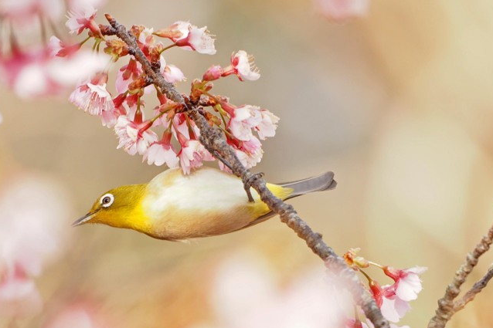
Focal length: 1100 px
true length of the bird near column 192, row 204 (m): 0.125
the bird near column 192, row 204 width, estimated (m): 0.031
the blossom cluster near column 168, row 115 max extent (m): 0.083
the bird near column 192, row 204 depth estimate (m): 0.514
distance from camera to the blossom cluster near column 168, row 115 (m): 0.407
